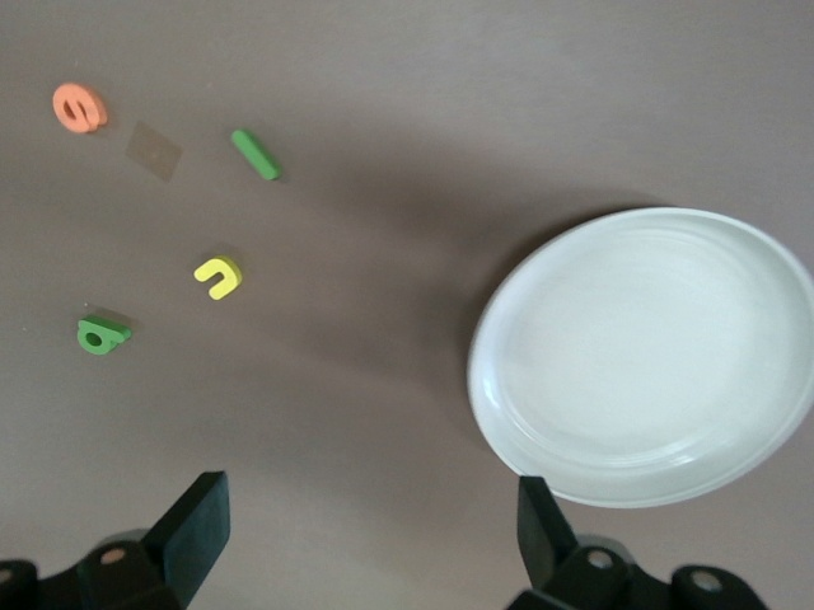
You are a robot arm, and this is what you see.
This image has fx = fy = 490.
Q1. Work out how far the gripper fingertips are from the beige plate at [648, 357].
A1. 8.3 in

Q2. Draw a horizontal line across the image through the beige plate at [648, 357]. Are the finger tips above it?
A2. no

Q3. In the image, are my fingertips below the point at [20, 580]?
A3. no

